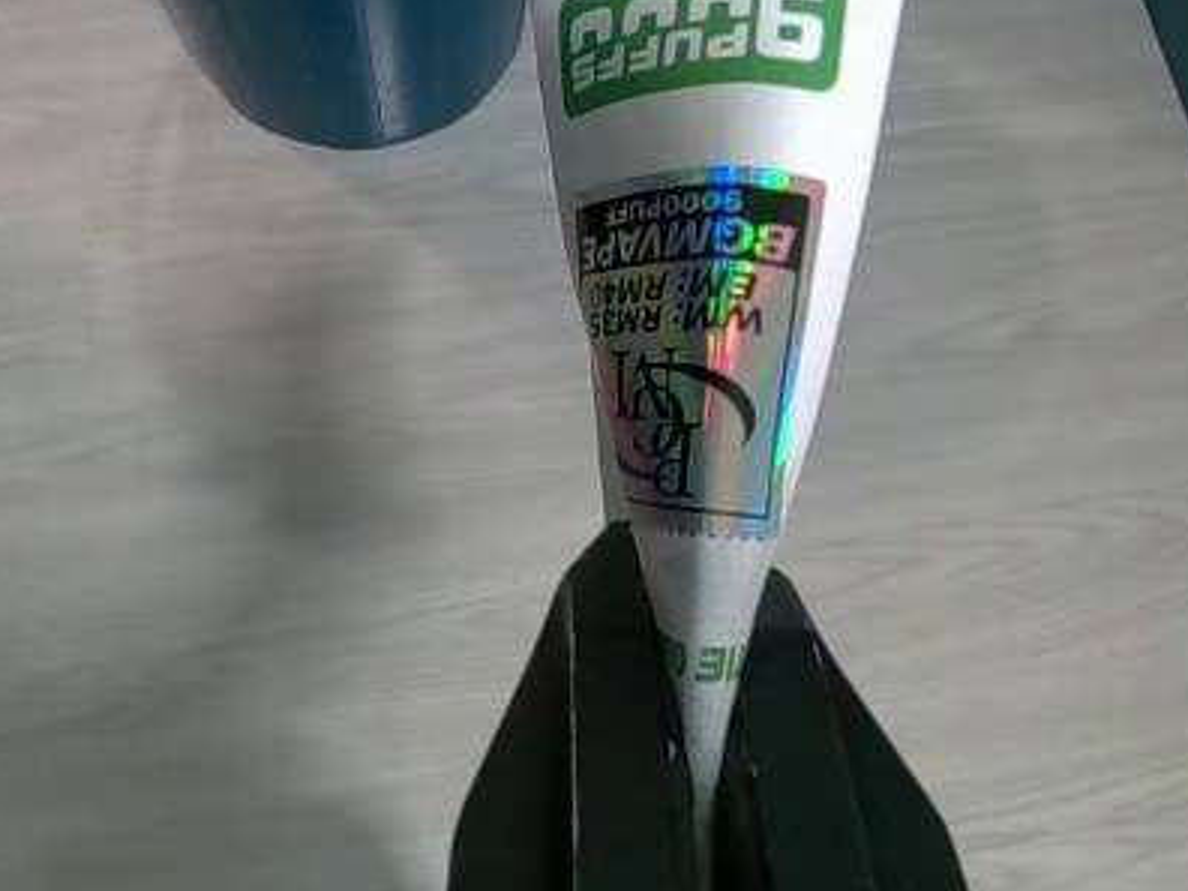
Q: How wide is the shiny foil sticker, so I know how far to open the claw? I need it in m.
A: approx. 0.013 m
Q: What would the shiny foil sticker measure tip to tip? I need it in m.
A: approx. 0.021 m
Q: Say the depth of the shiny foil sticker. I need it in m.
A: approx. 0.072 m
